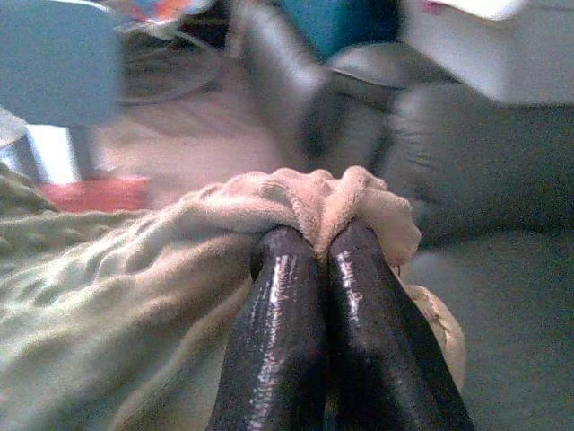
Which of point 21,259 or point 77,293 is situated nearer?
point 77,293

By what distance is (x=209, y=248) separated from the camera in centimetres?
10.3

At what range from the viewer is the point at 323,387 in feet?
0.191

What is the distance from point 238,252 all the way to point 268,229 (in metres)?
0.013

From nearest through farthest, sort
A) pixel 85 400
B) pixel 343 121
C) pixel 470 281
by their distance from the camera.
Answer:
pixel 85 400 → pixel 470 281 → pixel 343 121

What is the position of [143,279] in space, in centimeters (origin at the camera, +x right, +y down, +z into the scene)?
(-4.1, 1.8, 10.1)

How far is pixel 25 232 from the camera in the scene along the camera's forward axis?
0.580 ft

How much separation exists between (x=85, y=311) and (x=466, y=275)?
499 mm

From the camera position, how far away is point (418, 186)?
51.9 centimetres

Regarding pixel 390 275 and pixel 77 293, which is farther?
pixel 77 293

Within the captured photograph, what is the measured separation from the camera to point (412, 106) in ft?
1.858

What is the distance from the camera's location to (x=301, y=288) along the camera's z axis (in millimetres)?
66

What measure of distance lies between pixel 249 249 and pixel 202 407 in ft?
0.135

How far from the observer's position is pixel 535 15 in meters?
0.436

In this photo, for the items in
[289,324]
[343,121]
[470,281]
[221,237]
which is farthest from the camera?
[343,121]

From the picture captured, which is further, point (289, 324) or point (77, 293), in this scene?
point (77, 293)

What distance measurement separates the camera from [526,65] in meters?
0.490

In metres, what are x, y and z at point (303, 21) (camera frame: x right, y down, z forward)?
(0.041, -0.532, 1.007)

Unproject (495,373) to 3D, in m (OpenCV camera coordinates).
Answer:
(0.243, 0.189, 0.427)

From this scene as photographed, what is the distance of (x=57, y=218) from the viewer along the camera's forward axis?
18.9cm

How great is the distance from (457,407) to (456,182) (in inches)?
19.50

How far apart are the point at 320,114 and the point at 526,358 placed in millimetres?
633

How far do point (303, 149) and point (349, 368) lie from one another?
93.7cm
